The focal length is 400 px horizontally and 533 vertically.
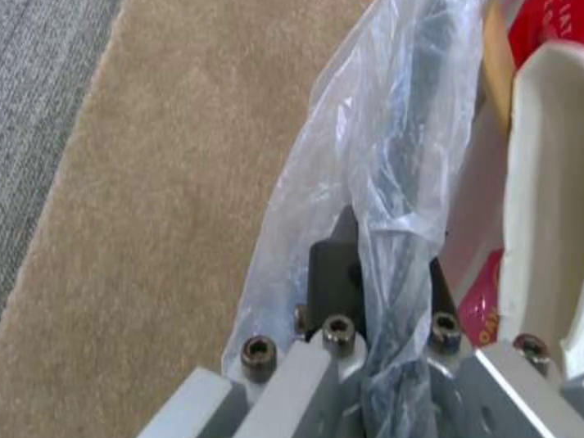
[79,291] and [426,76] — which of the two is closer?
[426,76]

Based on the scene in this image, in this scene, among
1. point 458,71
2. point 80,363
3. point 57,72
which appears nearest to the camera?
point 458,71

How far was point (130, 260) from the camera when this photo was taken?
0.436m

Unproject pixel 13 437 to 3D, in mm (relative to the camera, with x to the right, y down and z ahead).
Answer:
(-243, 144, 365)

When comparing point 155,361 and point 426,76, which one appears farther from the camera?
point 155,361

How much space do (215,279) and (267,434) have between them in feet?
1.244

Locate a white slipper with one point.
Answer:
(558,209)

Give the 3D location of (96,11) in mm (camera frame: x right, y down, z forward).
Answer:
(-260, -208, 563)

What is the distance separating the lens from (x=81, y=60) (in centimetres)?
52.9

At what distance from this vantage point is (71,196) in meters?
0.456

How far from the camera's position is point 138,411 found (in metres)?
0.383

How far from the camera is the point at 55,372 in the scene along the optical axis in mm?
388

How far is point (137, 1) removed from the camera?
0.574 meters

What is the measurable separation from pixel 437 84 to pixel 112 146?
46.0 centimetres

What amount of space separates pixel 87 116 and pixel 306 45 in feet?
0.965

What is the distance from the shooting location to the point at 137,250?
44.2 centimetres

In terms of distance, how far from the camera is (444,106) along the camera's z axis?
0.096 metres

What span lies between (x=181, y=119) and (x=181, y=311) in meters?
0.187
